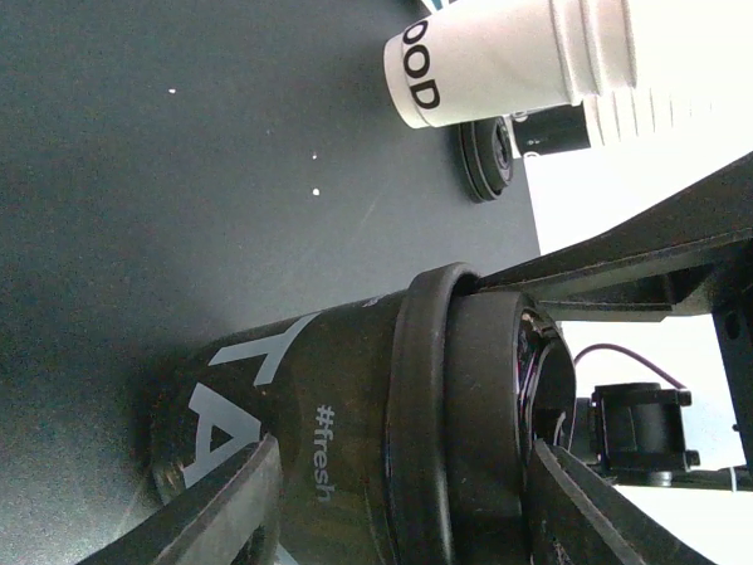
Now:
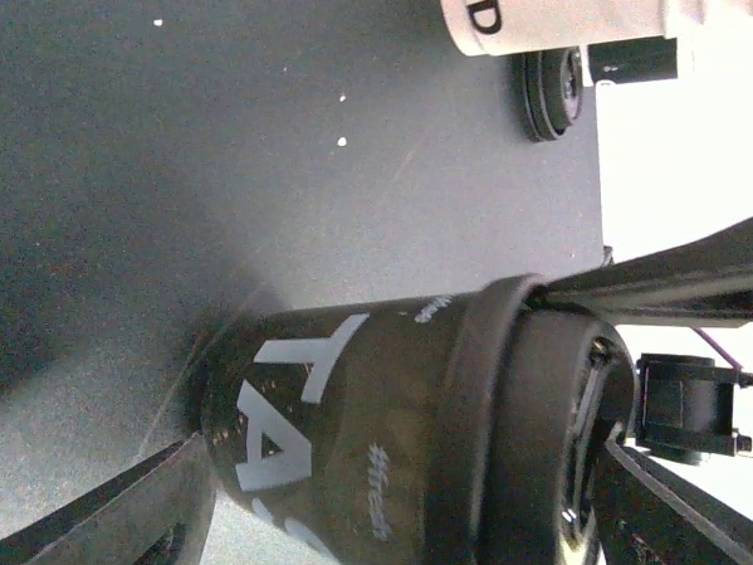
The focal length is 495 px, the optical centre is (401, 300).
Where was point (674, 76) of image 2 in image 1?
[588, 145]
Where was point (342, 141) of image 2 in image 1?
[316, 192]
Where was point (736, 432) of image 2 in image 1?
[685, 449]
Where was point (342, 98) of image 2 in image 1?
[314, 157]
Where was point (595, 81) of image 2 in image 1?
[522, 153]
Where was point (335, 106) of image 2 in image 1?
[309, 163]
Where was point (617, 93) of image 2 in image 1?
[543, 163]
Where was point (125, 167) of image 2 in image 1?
[146, 203]
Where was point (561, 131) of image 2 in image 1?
[498, 192]
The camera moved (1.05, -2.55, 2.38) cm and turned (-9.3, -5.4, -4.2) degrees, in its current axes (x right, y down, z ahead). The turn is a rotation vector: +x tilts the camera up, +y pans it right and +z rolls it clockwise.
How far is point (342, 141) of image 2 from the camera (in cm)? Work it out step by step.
Match in image 1: (316, 192)
Lens distortion: small
Without the rotation = (316, 192) rotated by (9.3, 5.4, 4.2) degrees = (372, 101)
Parallax in y = 101 - 141 = -40 px
Pixels from centre = 101 - 300 = -199 px
Depth = (focal length * move down - pixels from centre * move ahead) / parallax = (495 * (-2.55) - (-199) * 2.38) / (-40) = (-1262.25 - (-473.62)) / (-40) = -788.63 / (-40) = 19.7 cm
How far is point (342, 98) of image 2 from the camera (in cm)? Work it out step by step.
Match in image 1: (314, 157)
Lens distortion: small
Without the rotation = (314, 157) rotated by (9.3, 5.4, 4.2) degrees = (372, 62)
Parallax in y = 62 - 98 = -36 px
Pixels from centre = 62 - 300 = -238 px
Depth = (focal length * move down - pixels from centre * move ahead) / parallax = (495 * (-2.55) - (-238) * 2.38) / (-36) = (-1262.25 - (-566.44)) / (-36) = -695.81 / (-36) = 19.3 cm
